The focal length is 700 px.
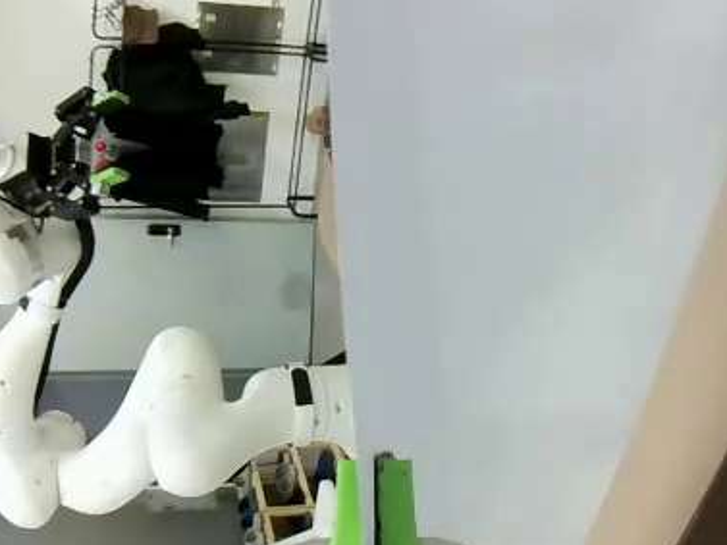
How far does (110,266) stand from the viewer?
4.662 metres

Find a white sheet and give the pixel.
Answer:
(523, 160)

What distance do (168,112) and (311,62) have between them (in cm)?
99.7

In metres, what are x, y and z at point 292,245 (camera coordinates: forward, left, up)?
(4.954, 0.509, 0.193)

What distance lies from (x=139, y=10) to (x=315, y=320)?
95.79 inches

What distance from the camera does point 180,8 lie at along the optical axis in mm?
4035

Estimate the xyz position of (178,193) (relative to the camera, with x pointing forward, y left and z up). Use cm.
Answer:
(441.3, 120.4, 51.8)

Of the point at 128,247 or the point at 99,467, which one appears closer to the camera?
the point at 99,467

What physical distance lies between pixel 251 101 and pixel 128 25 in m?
0.961

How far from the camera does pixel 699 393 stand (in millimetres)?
313

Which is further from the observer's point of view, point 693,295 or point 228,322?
point 228,322

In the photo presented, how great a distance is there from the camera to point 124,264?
4678 millimetres

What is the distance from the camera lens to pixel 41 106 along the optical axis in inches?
160.42

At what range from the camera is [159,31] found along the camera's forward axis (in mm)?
4039

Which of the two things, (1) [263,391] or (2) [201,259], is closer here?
(1) [263,391]

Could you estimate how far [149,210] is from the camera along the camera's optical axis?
4.565m

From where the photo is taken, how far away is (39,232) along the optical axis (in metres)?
0.828

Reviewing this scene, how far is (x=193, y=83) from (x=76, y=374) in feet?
7.797
